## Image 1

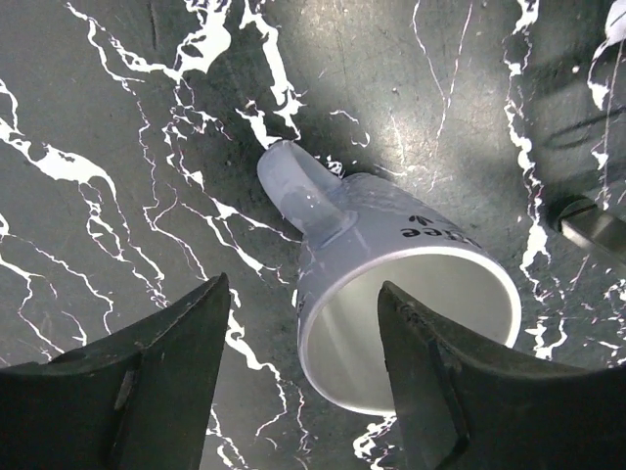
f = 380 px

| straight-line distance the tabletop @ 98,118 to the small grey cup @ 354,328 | 5 in |
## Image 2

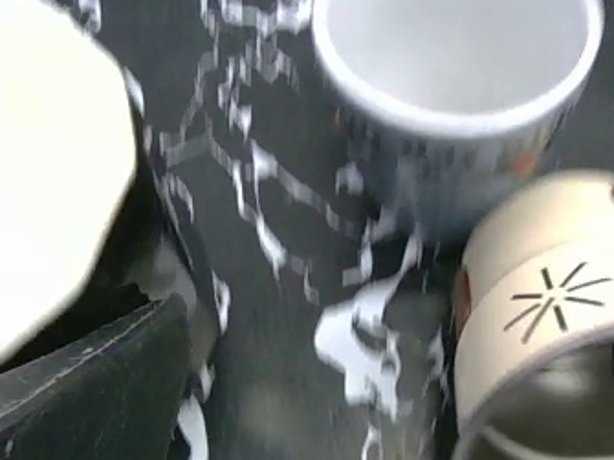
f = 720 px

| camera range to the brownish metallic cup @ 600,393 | 8 in |
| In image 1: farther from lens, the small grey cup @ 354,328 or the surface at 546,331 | the surface at 546,331 |
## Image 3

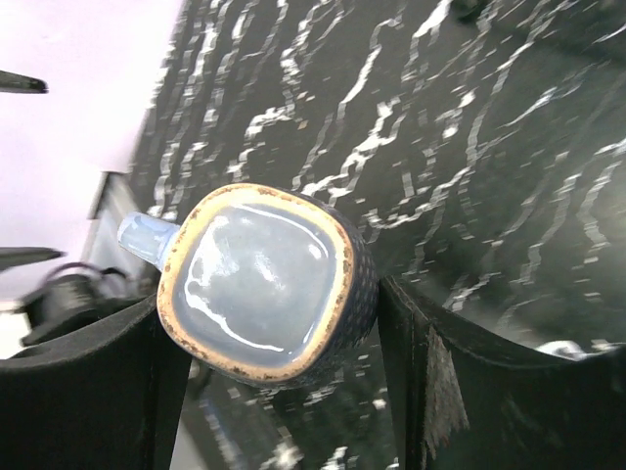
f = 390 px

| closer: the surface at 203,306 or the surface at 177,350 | the surface at 203,306 |
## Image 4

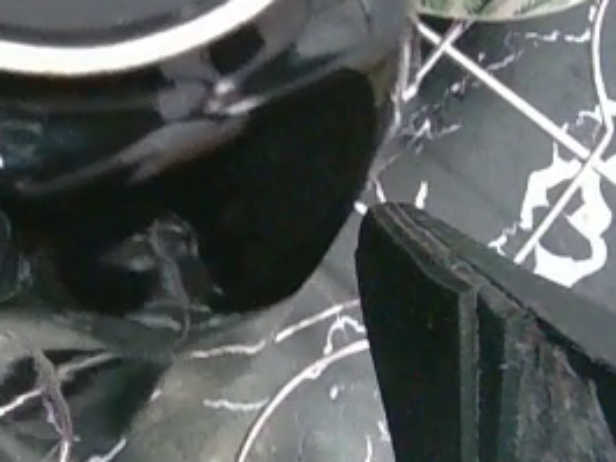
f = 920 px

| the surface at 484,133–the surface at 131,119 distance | 7 in |
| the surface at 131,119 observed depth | 3 in |
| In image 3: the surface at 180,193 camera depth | 19 in |
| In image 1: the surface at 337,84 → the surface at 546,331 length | 8 in |
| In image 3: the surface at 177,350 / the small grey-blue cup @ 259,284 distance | 2 in |
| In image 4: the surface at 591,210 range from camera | 10 in |
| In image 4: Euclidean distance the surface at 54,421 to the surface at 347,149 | 6 in |
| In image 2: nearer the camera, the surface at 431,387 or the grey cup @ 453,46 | the grey cup @ 453,46 |
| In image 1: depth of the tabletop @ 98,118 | 6 in |
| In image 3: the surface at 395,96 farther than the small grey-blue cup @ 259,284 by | 8 in |
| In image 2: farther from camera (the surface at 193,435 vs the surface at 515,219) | the surface at 193,435 |
